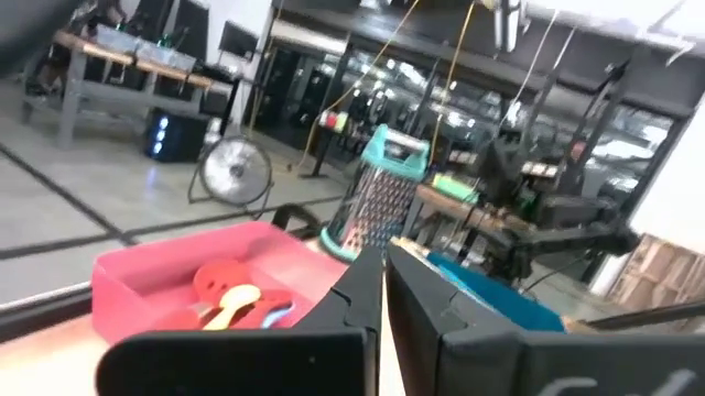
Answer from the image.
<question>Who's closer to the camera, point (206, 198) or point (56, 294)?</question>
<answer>point (56, 294)</answer>
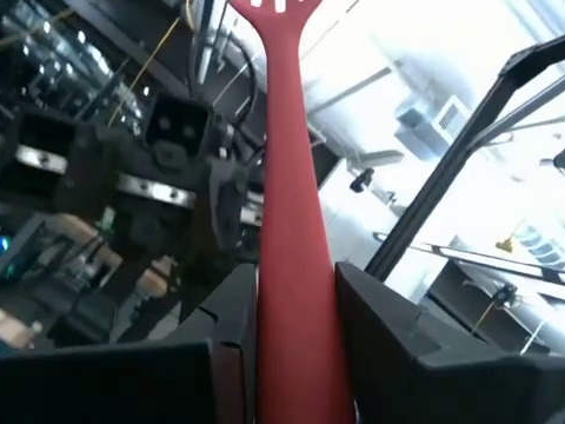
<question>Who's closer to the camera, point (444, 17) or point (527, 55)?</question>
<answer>point (527, 55)</answer>
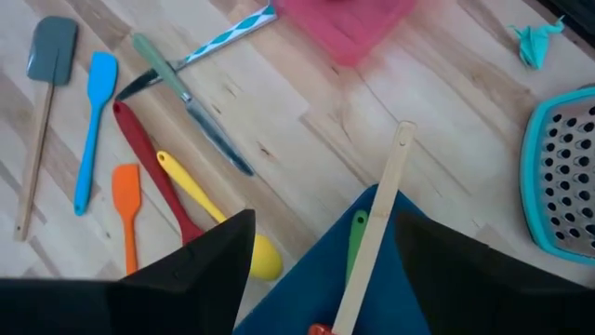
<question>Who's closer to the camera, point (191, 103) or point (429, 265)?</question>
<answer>point (429, 265)</answer>
